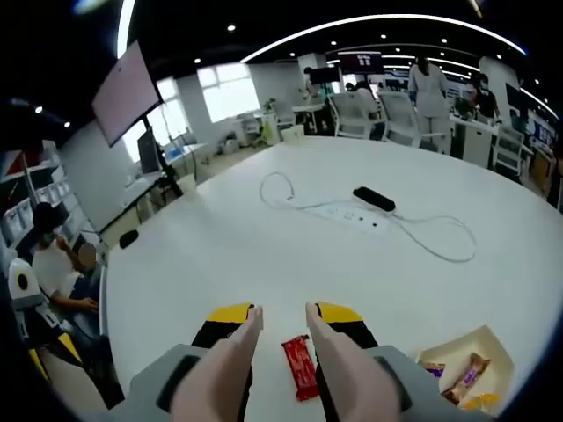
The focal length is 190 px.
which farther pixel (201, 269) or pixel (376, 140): Pixel (376, 140).
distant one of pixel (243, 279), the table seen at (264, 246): The table seen at (264, 246).
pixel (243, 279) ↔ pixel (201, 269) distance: 0.11 meters.
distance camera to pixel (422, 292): 0.20 meters.
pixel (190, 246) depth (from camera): 0.42 meters.
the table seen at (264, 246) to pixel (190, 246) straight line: 0.20 meters.
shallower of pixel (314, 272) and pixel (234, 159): Pixel (314, 272).
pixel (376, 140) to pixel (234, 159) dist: 3.12 meters.
